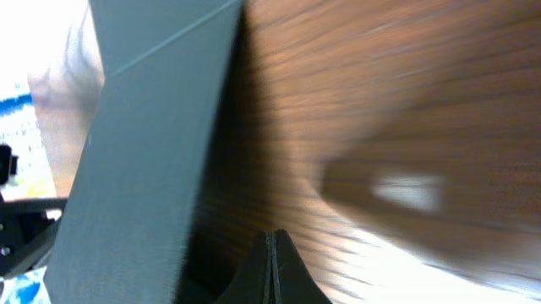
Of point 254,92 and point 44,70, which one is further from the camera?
point 44,70

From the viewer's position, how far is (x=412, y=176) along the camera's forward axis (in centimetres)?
8.0

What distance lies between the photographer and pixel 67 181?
0.571m

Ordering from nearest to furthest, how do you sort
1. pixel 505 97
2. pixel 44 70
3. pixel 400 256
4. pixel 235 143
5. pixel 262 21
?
pixel 505 97 → pixel 400 256 → pixel 262 21 → pixel 235 143 → pixel 44 70

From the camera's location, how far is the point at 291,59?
10.3 centimetres

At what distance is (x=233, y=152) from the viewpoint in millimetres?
139

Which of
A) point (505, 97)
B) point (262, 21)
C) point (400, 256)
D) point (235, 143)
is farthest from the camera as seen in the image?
point (235, 143)

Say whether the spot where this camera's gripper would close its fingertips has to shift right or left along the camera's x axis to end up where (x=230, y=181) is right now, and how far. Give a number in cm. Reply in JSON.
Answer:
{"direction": "left", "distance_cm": 2.0}

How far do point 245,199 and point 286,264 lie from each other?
7.2 cm

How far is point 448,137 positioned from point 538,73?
21 millimetres

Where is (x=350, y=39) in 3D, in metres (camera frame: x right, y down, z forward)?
(0.026, -0.035, 0.085)

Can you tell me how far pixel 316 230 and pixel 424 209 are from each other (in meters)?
0.044

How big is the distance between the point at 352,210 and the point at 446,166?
0.034 metres

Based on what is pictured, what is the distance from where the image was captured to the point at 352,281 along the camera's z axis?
104 millimetres

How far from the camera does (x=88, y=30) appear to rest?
0.869 ft

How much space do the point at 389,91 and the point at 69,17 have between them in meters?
0.366

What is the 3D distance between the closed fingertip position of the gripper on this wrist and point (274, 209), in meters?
0.033

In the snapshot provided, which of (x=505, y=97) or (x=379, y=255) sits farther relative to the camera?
(x=379, y=255)

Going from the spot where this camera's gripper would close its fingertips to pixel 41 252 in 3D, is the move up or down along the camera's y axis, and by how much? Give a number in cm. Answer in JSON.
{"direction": "down", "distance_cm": 5.6}

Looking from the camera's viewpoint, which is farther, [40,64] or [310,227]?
[40,64]

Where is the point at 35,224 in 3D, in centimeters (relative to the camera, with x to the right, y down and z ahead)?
(-21.4, 6.8, 25.1)

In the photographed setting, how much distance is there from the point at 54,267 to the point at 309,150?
22.7 centimetres

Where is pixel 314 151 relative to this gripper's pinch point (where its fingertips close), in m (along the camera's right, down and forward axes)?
(0.018, -0.034, 0.009)

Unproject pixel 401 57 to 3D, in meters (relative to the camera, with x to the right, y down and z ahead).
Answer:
(0.037, -0.026, 0.076)

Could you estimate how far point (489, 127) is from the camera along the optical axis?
0.065 m

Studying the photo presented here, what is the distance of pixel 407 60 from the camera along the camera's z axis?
0.075 m

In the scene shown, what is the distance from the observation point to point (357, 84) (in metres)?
0.086
